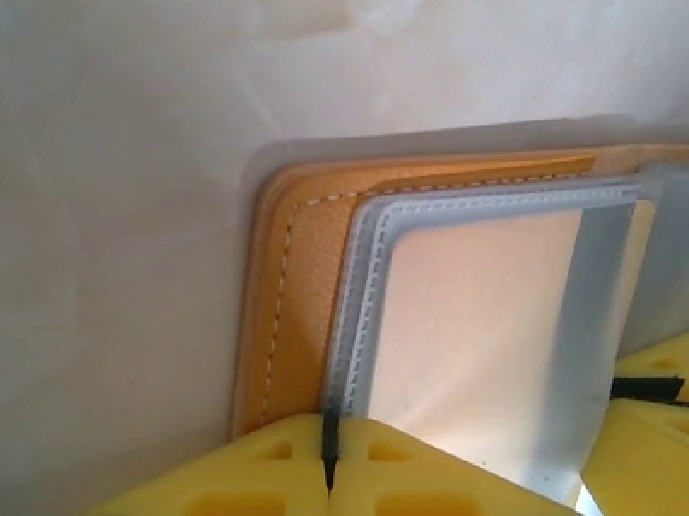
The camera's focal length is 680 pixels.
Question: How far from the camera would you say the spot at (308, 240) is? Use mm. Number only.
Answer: 80

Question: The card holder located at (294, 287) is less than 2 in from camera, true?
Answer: Nope

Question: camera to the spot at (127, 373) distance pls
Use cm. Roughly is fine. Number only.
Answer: 8

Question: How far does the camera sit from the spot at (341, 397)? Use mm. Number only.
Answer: 92

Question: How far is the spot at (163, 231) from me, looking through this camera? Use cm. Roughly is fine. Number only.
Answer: 7

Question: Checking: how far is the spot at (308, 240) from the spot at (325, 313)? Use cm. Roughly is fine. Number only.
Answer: 1

